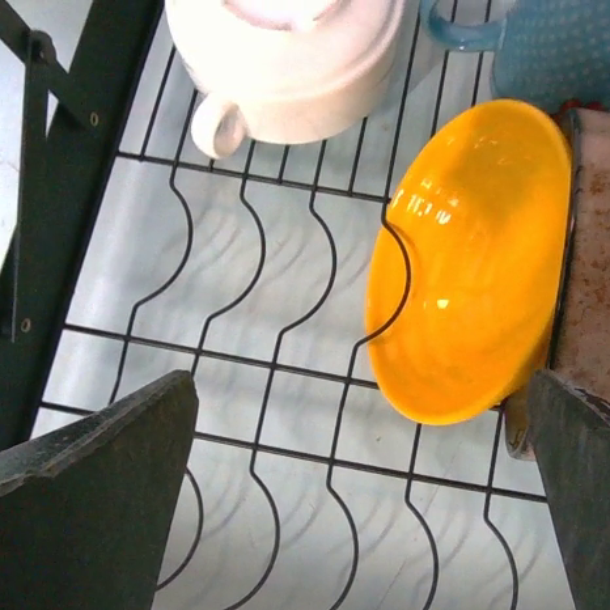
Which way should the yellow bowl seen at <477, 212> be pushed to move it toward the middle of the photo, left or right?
Left.
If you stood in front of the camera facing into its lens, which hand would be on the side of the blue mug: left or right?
Left.
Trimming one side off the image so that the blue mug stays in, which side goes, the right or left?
Left.
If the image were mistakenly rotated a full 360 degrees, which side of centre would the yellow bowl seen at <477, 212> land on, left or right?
Right.
